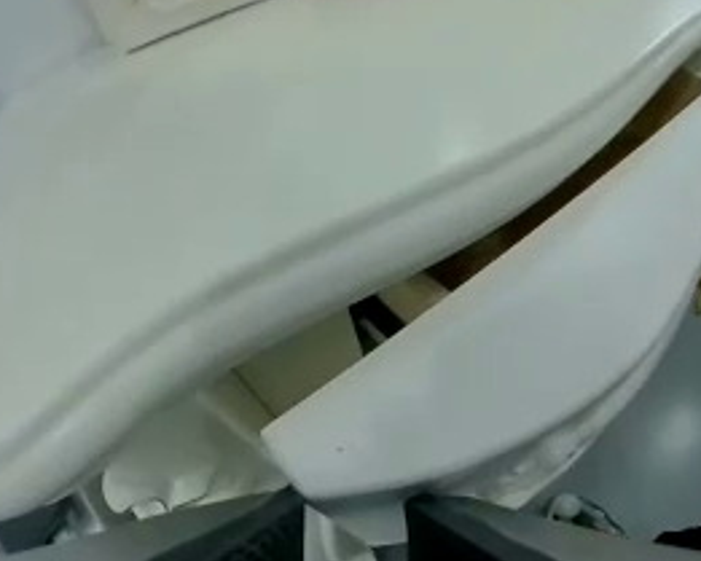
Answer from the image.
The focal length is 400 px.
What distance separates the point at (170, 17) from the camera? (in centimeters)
26.9 centimeters.
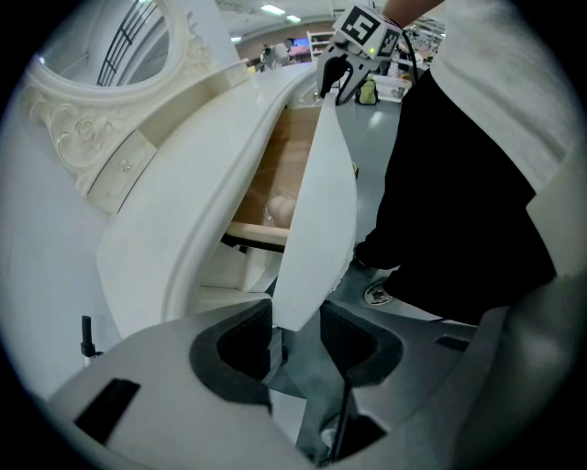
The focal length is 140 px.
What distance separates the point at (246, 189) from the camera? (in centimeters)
12.3 centimeters.
